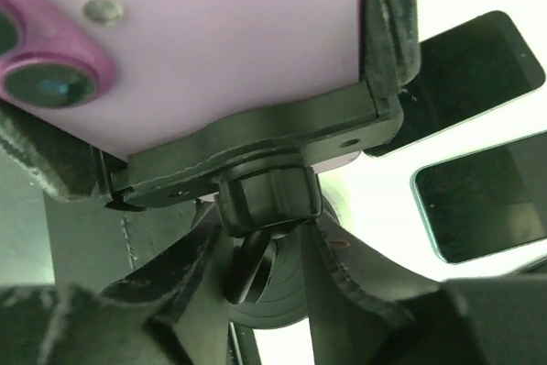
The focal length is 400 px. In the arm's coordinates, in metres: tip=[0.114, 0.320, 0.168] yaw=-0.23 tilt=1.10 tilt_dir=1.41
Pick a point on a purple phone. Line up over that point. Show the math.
Purple phone: pixel (139, 33)
Spot straight below the gripper: (267, 203)
Gap right in the image ≈ -0.010 m
Gap up in the image ≈ 0.020 m
Image right, in the arm's axes = (cos(yaw), sin(yaw)) = (cos(-0.23), sin(-0.23)) = (0.974, -0.228)
Image up, in the arm's axes = (-sin(yaw), cos(yaw)) = (0.228, 0.974)
Move = gap right * image right + gap up * image up = -0.010 * (0.974, -0.228) + 0.020 * (0.228, 0.974) = (-0.005, 0.022) m
Goal = tip + move = (0.114, 0.320) + (-0.005, 0.022) = (0.109, 0.342) m
Length of the move = sqrt((-0.005)^2 + 0.022^2) = 0.023 m
Lined up to begin with (within 0.02 m)? 0.023 >= 0.02, so no
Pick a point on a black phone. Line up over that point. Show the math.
Black phone: pixel (546, 184)
Spot straight below the gripper: (267, 203)
Gap right in the image ≈ 0.178 m
Gap up in the image ≈ 0.025 m
Image right, in the arm's axes = (cos(yaw), sin(yaw)) = (cos(-0.23), sin(-0.23)) = (0.974, -0.228)
Image up, in the arm's axes = (-sin(yaw), cos(yaw)) = (0.228, 0.974)
Move = gap right * image right + gap up * image up = 0.178 * (0.974, -0.228) + 0.025 * (0.228, 0.974) = (0.179, -0.016) m
Goal = tip + move = (0.114, 0.320) + (0.179, -0.016) = (0.293, 0.304) m
Length of the move = sqrt(0.179^2 + (-0.016)^2) = 0.180 m
Lined up to begin with (within 0.02 m)? 0.180 >= 0.02, so no
